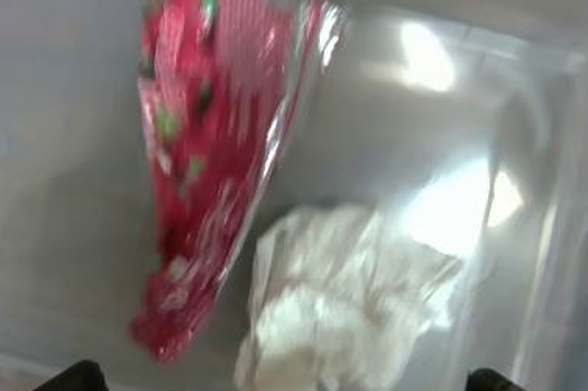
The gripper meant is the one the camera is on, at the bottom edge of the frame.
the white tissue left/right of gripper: right
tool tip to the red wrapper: 10.3 cm
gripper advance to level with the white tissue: 4.6 cm
